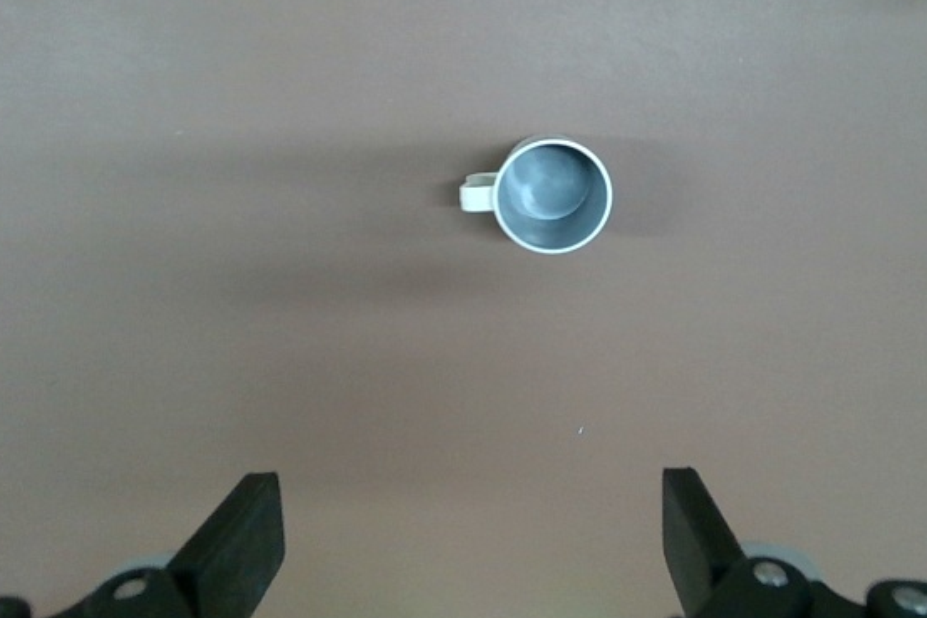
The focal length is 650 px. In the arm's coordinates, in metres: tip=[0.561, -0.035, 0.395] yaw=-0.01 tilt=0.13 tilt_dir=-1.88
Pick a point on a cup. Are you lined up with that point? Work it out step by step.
Cup: pixel (548, 195)
Going straight down, the gripper lands at: (515, 211)
Offset right in the picture ≈ 0.026 m
Offset up in the picture ≈ 0.007 m
Picture right, in the arm's axes = (cos(yaw), sin(yaw)) = (cos(-0.01), sin(-0.01)) = (1.000, -0.010)
Picture up, in the arm's axes = (-sin(yaw), cos(yaw)) = (0.010, 1.000)
Move = offset right * picture right + offset up * picture up = 0.026 * (1.000, -0.010) + 0.007 * (0.010, 1.000) = (0.026, 0.007) m
Goal = tip + move = (0.561, -0.035) + (0.026, 0.007) = (0.587, -0.028) m
Distance to move = sqrt(0.026^2 + 0.007^2) = 0.027 m
Lined up (within 0.02 m)? 0.027 >= 0.02, so no
